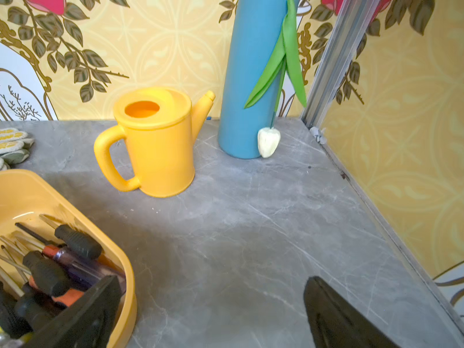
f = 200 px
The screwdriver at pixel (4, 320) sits 19.7 centimetres from the gripper's fingertips.
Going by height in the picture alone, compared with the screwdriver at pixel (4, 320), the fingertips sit higher.
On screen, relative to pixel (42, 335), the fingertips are higher.
